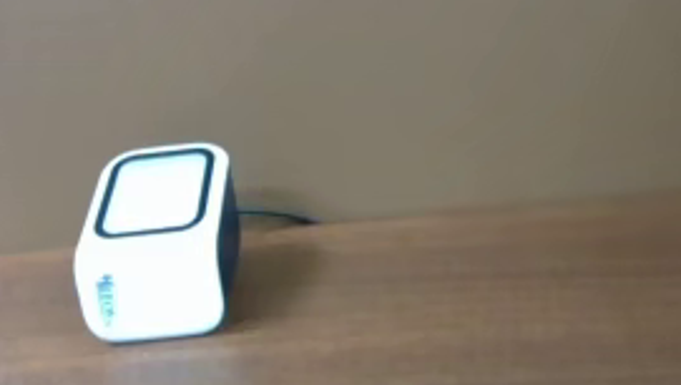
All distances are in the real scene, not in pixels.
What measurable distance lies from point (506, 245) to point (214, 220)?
0.204m

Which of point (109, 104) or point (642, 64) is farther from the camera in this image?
point (109, 104)

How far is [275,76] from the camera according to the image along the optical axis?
0.609m

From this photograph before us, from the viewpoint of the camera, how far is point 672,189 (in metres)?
0.610

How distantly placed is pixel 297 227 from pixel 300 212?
0.48 inches

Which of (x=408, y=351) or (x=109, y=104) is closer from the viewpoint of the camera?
(x=408, y=351)

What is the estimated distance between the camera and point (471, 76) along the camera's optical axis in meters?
0.593

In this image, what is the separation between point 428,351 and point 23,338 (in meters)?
0.271

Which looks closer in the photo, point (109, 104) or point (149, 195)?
point (149, 195)

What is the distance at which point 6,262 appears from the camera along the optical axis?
2.198 ft

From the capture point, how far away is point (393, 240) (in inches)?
23.92

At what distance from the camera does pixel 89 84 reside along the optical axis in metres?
0.628

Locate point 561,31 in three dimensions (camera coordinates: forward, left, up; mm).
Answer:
(573, -158, 114)

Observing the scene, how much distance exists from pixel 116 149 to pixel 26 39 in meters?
0.100

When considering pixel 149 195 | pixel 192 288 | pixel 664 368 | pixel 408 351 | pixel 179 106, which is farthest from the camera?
pixel 179 106

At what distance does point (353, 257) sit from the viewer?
1.936ft

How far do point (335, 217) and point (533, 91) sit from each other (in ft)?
0.599

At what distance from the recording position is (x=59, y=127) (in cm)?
64.4

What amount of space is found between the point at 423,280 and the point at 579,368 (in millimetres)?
141

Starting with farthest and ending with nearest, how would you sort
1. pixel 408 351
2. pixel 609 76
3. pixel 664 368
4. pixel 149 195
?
pixel 609 76 > pixel 149 195 > pixel 408 351 > pixel 664 368

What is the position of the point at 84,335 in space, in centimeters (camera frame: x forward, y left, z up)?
(54.3, 16.5, -9.3)

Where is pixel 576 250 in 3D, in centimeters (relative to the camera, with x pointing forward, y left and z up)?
(54.9, -16.3, -4.0)

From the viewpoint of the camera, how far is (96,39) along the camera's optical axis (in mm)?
613
